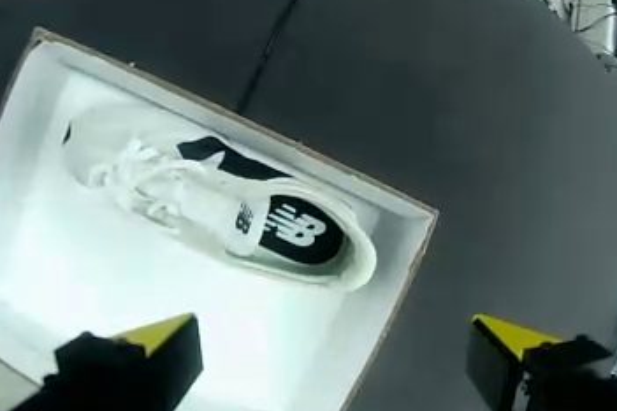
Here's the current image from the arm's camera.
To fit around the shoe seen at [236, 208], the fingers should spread 3.2 inches.
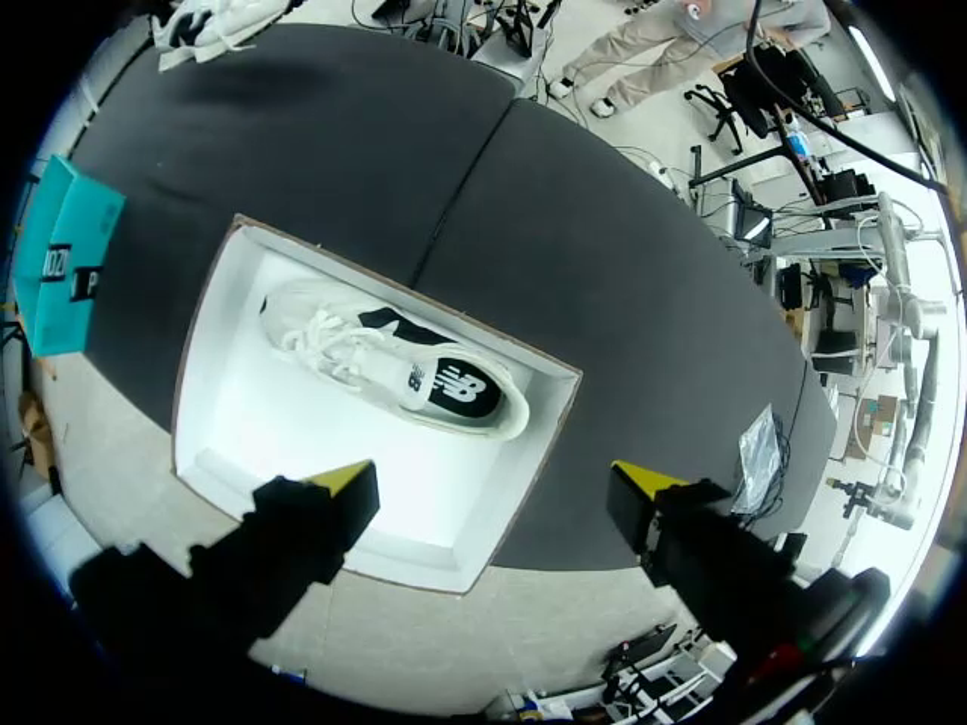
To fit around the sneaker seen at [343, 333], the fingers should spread 3.2 inches.
